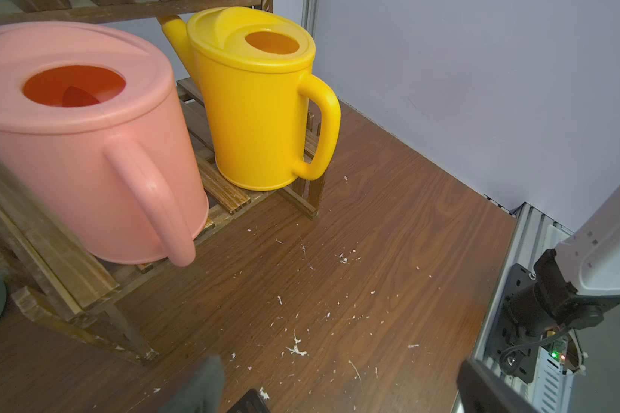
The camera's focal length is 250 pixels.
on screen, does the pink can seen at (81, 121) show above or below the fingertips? above
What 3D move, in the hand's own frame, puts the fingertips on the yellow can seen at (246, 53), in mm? left: 67 millimetres, up: 105 millimetres, forward: 155 millimetres
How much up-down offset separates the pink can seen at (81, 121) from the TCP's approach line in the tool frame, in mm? up: 73 millimetres
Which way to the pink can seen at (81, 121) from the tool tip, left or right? left
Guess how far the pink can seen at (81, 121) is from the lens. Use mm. about 118 millimetres
